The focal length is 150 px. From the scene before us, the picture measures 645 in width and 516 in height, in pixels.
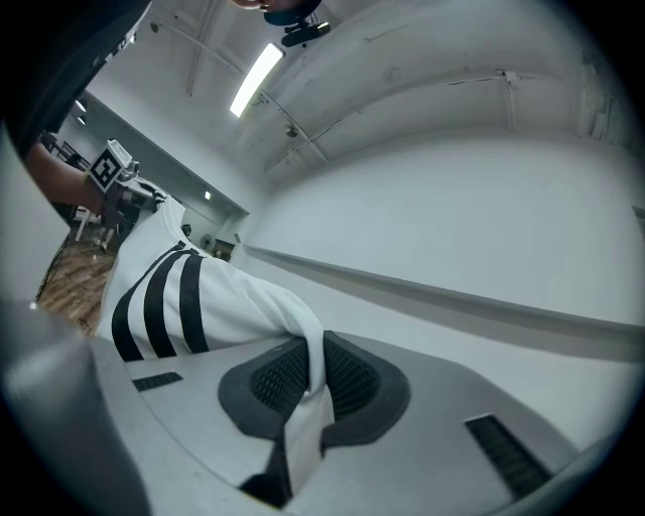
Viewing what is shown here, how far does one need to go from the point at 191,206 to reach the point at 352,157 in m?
5.875

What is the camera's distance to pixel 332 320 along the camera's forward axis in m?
1.077

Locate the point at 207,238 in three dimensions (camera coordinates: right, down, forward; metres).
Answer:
(-4.395, -0.740, 5.010)

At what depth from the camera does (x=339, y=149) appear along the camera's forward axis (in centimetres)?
191.6

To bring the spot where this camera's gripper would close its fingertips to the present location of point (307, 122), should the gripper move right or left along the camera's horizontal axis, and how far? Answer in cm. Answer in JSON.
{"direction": "left", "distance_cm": 18.8}

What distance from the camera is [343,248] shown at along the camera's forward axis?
1165 mm

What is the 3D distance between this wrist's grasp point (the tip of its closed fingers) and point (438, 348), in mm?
848

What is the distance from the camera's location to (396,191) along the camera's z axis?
1071 mm

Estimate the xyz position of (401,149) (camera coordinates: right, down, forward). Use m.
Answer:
(0.802, -1.095, 1.255)

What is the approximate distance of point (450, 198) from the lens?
0.763m

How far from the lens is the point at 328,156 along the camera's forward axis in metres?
2.122

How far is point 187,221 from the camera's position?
4.476 m

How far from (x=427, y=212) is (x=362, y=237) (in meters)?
0.477

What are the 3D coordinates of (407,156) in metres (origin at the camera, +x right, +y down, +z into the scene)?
(0.795, -0.943, 1.164)

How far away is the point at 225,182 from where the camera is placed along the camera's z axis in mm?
2674

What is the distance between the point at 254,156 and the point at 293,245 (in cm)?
282.4

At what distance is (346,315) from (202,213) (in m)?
6.358

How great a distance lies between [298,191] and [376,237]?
1.764 m

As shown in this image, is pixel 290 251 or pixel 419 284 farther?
pixel 290 251

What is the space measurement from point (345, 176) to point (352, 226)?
82.7 cm

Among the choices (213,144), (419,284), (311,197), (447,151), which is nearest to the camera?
(419,284)

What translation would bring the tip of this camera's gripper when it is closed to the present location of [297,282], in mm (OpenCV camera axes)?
(-241, 200, 1414)

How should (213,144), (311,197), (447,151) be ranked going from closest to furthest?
(447,151) → (311,197) → (213,144)

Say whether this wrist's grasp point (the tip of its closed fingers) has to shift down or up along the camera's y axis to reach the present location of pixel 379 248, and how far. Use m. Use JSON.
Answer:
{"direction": "up", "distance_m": 0.113}

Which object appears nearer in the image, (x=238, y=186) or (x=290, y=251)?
(x=290, y=251)

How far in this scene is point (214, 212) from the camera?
16.618 ft

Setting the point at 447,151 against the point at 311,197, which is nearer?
the point at 447,151
